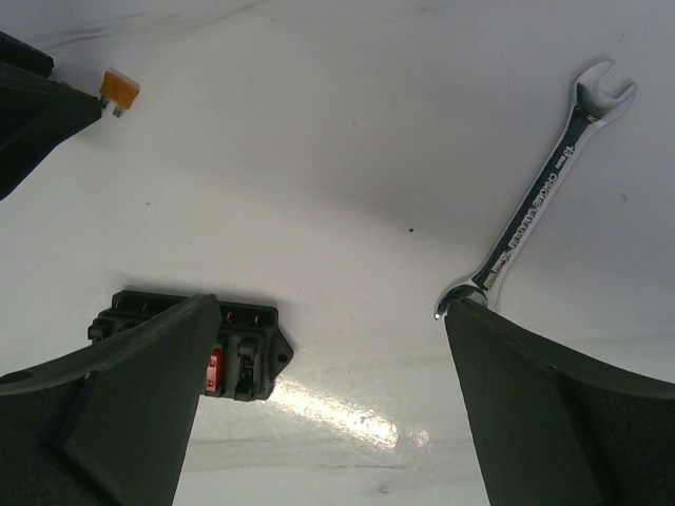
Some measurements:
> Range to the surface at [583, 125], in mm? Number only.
207
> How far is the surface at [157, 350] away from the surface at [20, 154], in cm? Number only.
15
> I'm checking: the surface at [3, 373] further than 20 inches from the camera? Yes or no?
No.
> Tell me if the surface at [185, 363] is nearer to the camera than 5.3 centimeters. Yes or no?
No.
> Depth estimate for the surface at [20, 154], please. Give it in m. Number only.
0.18
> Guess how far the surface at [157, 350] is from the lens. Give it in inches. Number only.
4
